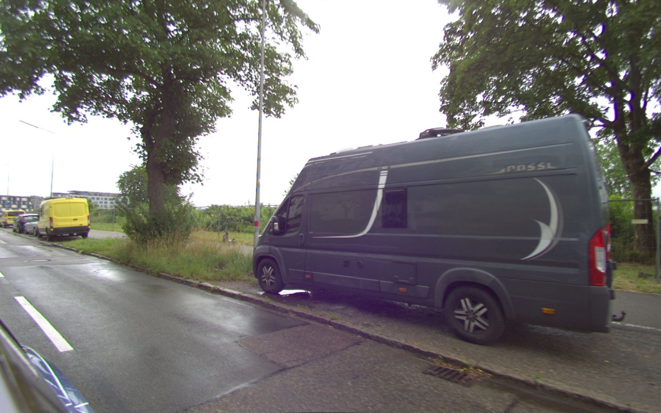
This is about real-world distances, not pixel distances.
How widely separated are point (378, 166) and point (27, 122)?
3489cm

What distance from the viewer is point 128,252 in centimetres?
1095

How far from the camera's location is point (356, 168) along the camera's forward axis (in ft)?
18.4

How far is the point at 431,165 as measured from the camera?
4673mm

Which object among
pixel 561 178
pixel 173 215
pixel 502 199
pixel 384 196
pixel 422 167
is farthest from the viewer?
pixel 173 215

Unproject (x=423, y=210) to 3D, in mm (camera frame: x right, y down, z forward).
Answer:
(1350, 74, 4708)

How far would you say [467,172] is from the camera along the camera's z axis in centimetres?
435

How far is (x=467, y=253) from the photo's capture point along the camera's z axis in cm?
428

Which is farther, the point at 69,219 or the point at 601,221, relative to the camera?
the point at 69,219

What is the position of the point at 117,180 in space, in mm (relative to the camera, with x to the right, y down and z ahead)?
(-40400, -4745, 66708)

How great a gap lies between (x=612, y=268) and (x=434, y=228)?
187 cm

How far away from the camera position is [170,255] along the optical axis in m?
10.8

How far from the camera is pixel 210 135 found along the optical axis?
42.7 feet

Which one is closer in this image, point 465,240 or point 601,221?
point 601,221

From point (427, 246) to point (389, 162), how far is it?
4.43ft

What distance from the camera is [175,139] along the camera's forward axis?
1319cm

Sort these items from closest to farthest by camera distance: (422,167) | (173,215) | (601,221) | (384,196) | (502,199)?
(601,221), (502,199), (422,167), (384,196), (173,215)

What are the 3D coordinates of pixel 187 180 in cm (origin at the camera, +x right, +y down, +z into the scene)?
(-553, -96, 1379)

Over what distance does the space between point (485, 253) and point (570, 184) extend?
115 centimetres

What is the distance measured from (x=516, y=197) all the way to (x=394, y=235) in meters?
1.66

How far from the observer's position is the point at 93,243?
1496 cm

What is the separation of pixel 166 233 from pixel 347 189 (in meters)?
8.31

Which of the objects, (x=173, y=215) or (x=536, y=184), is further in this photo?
(x=173, y=215)
